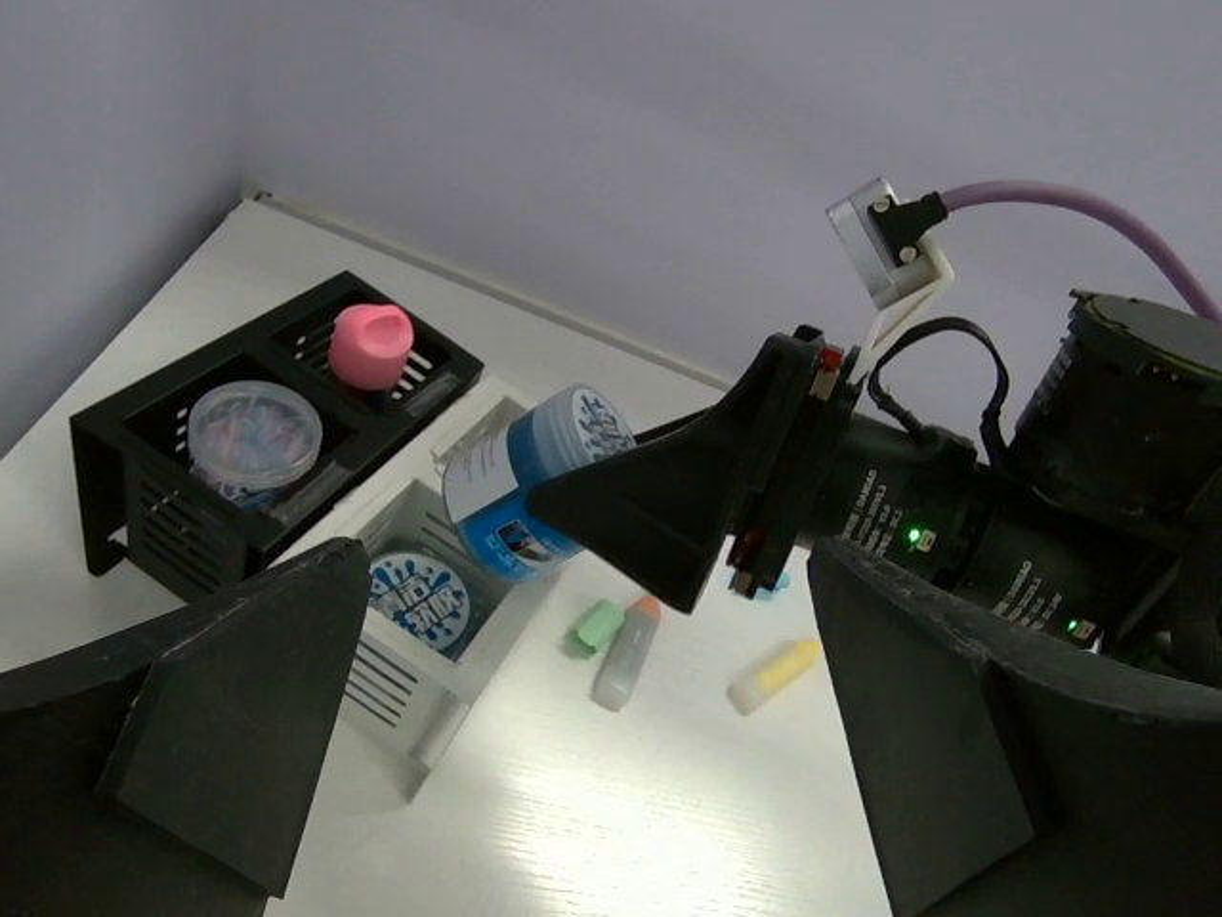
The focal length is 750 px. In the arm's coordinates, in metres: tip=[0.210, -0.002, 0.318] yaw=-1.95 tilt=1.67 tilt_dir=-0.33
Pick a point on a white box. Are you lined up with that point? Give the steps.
White box: at (384, 677)
Where the gripper would land if it went straight down: below the image
Offset right in the image ≈ -0.017 m
Offset up in the image ≈ 0.084 m
Image right, in the arm's axes = (cos(yaw), sin(yaw)) = (cos(-1.95), sin(-1.95)) = (-0.370, -0.929)
Image up, in the arm's axes = (-sin(yaw), cos(yaw)) = (0.929, -0.370)
Move = offset right × image right + offset up × image up = -0.017 × (-0.370, -0.929) + 0.084 × (0.929, -0.370) = (0.084, -0.015) m
New position = tip + move = (0.210, -0.002) + (0.084, -0.015) = (0.294, -0.017) m
Distance to move = √(0.084² + (-0.015)²) = 0.085 m
Lined up (within 0.02 m)? 0.085 ≥ 0.02, so no
